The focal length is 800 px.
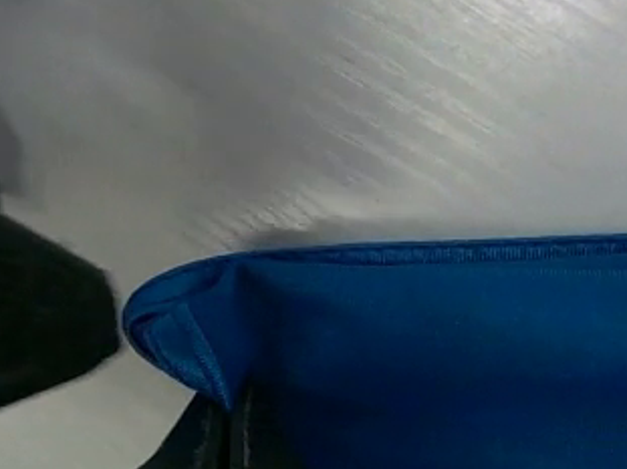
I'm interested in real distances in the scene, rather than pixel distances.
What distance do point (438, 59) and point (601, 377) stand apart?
5.9 cm

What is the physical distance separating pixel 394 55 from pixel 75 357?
0.078m

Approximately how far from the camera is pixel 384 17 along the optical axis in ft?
0.465

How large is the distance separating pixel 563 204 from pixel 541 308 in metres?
0.019

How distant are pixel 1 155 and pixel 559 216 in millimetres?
119

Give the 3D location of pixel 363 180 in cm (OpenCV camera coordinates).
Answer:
(0.9, -1.0, 14.9)

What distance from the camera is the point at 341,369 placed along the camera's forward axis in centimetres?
14.3

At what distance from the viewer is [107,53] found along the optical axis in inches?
6.40

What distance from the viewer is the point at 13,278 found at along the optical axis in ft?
0.294

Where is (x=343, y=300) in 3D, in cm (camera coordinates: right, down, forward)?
(0.5, 1.2, 14.1)

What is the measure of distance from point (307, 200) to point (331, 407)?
39 millimetres

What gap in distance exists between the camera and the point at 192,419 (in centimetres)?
12.0

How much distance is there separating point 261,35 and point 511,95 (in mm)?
47

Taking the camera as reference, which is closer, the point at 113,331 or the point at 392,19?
the point at 113,331

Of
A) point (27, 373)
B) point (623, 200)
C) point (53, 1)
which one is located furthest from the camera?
point (53, 1)

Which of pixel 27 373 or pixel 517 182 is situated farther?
pixel 517 182

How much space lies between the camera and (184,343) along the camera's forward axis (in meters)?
0.140

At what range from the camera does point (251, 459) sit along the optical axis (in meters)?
0.101

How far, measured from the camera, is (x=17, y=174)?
6.95 inches

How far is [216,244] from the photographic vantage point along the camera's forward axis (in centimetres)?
16.2

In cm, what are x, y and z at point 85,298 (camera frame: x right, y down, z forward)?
(-2.8, 0.8, 9.6)

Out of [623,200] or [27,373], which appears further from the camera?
[623,200]

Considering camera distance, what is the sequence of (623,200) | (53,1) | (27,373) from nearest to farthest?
1. (27,373)
2. (623,200)
3. (53,1)
